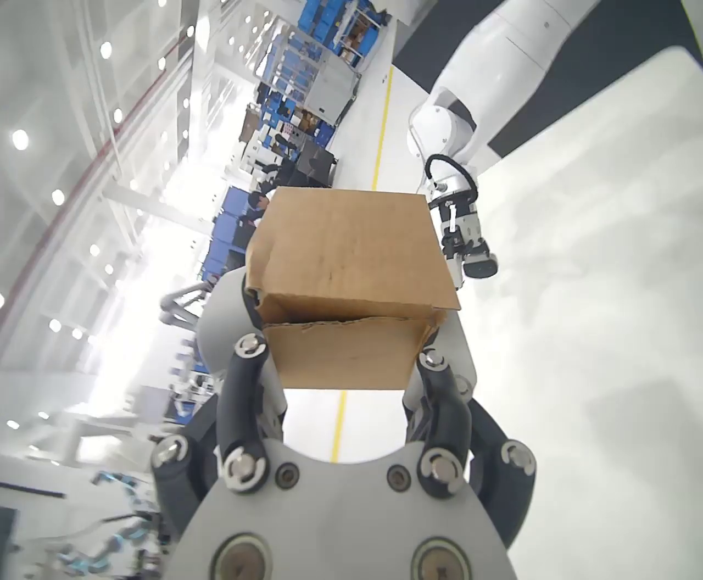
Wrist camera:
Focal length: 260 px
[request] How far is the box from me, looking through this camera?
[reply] 10.1 cm
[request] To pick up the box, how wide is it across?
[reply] 7.8 cm
